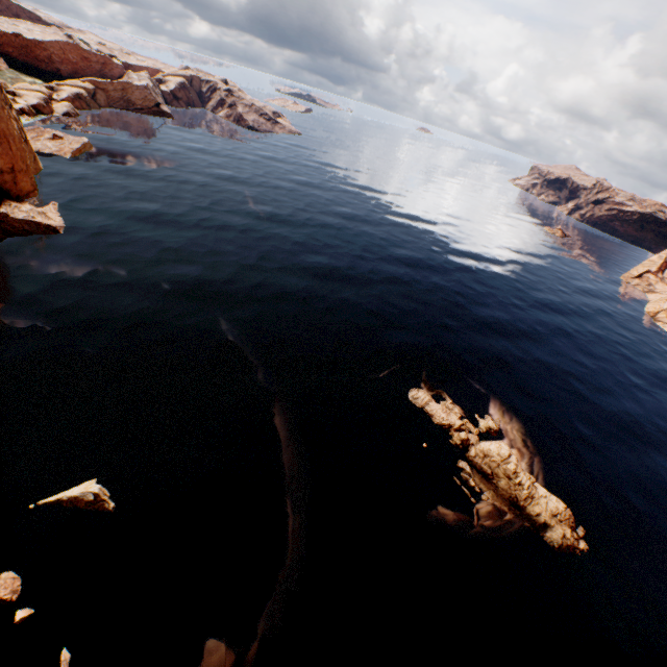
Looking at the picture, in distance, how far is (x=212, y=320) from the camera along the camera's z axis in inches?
1409

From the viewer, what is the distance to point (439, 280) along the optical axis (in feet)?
191

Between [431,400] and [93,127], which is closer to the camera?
[431,400]

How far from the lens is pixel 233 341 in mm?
34094

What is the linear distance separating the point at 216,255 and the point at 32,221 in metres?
20.5

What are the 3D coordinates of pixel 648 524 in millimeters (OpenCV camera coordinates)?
(27562, 16719, 29156)

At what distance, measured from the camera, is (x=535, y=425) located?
35.4 m

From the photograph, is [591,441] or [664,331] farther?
[664,331]

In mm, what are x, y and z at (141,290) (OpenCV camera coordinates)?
(-21189, -4766, 36750)

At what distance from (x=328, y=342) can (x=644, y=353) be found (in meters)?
55.8

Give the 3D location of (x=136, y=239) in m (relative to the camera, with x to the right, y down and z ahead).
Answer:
(-26.41, -12.61, 44.59)

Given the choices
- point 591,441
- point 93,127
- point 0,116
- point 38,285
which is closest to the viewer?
point 38,285

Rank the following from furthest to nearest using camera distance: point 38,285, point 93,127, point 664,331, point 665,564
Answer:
point 93,127 > point 664,331 > point 38,285 > point 665,564

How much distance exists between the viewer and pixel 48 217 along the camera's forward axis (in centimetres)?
4241

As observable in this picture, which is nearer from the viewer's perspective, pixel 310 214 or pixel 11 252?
pixel 11 252

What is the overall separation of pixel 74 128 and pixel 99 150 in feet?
48.7

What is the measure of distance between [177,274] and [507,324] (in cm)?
4758

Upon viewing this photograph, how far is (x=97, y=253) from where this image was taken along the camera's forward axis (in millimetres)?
39969

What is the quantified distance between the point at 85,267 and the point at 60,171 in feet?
102

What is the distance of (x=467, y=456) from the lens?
29797 mm

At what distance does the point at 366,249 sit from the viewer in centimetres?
6116

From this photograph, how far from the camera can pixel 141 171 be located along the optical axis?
208 ft

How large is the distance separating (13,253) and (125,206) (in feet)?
60.5
